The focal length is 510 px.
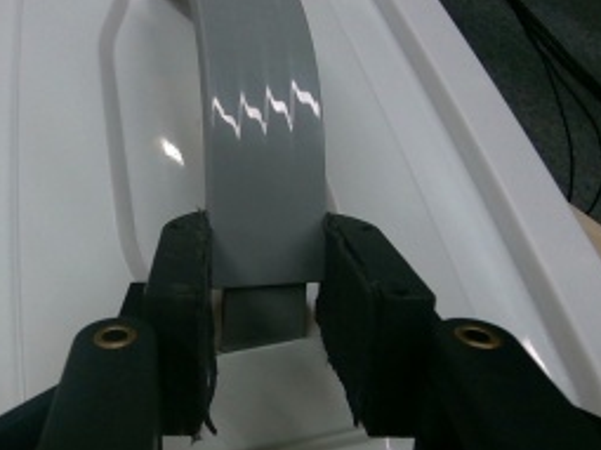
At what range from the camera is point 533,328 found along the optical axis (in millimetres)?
188

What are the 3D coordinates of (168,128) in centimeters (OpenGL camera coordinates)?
(-5.4, 3.9, -20.3)

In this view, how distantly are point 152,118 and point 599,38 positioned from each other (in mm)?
1564

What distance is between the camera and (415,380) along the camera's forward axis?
0.082m

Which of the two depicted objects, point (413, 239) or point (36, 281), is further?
point (413, 239)

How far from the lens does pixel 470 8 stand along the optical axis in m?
1.443

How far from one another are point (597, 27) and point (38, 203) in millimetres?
1653

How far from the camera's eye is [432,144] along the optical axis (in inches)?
8.51

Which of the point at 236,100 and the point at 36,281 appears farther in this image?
the point at 36,281

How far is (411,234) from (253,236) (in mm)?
111

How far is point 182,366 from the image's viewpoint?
7.4 centimetres

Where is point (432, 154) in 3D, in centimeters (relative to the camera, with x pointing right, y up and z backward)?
(5.2, 2.8, -21.4)

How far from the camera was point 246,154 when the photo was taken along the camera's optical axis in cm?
9.9

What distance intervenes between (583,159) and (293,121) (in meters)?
1.280

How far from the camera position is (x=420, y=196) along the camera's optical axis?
0.680 ft

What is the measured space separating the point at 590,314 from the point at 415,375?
0.130m

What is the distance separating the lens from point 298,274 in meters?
0.105

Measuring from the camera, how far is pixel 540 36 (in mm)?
1423

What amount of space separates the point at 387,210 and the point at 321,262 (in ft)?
0.332

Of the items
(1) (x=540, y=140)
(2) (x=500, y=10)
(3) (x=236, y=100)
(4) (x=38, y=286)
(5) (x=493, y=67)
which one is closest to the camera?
(3) (x=236, y=100)

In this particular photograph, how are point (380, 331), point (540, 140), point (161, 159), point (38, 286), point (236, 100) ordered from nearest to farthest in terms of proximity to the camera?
point (380, 331), point (236, 100), point (38, 286), point (161, 159), point (540, 140)

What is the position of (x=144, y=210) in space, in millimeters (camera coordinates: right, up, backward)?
(-58, 5, -186)

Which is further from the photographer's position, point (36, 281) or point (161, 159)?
point (161, 159)
